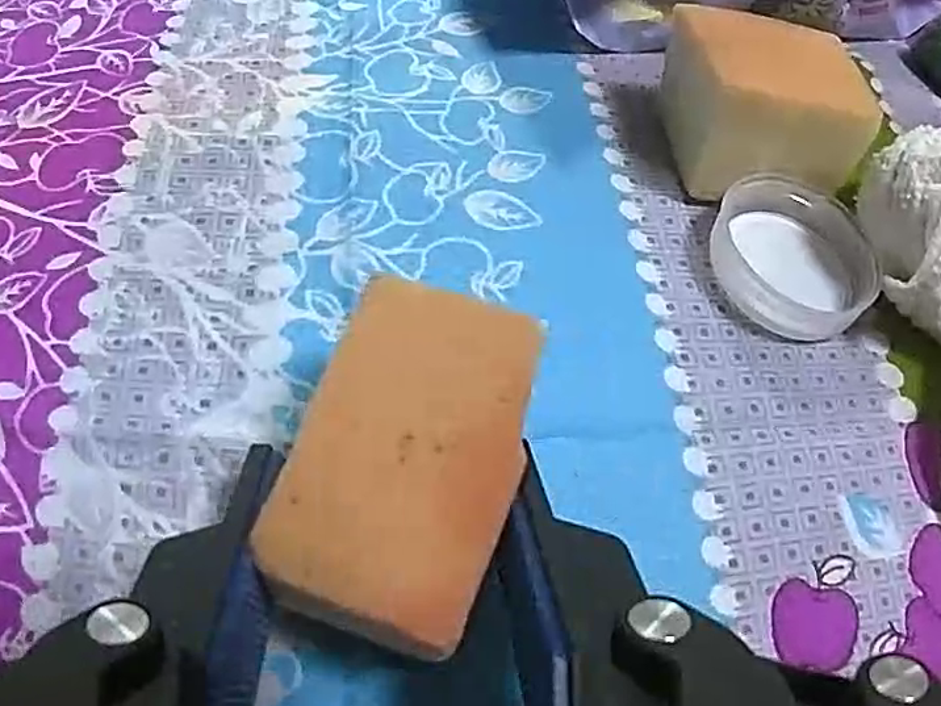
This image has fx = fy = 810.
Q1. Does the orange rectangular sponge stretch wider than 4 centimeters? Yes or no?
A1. No.

